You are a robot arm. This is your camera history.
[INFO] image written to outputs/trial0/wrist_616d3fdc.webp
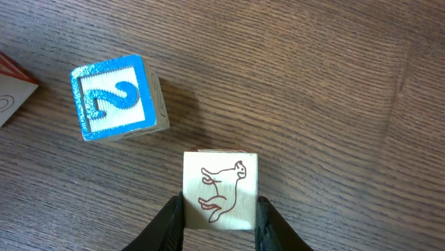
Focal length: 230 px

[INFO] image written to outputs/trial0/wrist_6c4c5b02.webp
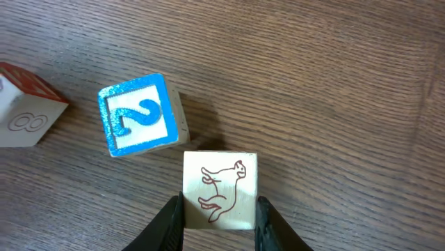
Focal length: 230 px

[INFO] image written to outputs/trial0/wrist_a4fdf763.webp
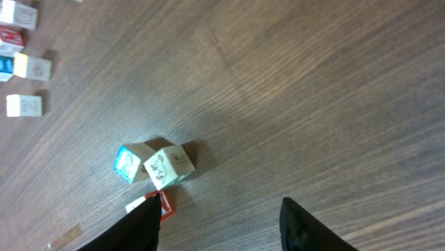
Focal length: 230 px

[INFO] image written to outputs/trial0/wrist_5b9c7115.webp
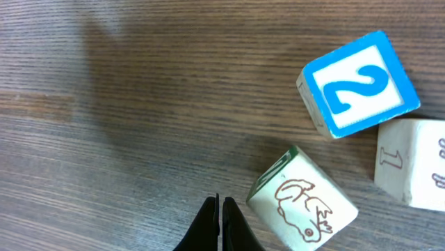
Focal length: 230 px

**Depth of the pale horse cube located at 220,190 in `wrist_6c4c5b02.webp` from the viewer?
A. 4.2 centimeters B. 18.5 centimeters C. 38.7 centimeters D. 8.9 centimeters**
D

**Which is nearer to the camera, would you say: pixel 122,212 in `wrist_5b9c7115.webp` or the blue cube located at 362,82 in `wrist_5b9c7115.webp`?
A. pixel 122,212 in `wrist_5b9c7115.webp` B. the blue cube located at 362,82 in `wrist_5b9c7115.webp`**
B

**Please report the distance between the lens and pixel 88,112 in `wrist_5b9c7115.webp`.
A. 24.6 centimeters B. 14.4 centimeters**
B

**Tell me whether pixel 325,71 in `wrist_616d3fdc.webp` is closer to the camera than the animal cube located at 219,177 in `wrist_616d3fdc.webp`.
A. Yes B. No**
B

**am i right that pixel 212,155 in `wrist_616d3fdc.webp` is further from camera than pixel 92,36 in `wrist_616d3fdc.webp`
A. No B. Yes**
A

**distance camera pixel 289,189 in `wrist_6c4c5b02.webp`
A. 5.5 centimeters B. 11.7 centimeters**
B

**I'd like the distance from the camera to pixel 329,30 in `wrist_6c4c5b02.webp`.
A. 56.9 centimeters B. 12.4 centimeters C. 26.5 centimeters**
B

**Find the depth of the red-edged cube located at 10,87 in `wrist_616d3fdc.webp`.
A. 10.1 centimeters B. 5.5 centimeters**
A

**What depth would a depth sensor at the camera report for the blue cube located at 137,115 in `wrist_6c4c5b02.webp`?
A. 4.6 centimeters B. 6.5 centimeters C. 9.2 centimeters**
C

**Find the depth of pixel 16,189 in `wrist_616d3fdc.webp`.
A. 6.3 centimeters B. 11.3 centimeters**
B

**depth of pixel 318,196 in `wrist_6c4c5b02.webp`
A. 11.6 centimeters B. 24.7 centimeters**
A

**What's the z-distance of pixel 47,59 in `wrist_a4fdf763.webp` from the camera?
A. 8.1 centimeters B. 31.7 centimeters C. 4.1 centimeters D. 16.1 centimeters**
B

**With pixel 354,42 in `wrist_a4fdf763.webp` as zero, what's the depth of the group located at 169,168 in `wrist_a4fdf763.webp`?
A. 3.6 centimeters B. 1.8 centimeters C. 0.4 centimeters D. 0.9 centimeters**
A

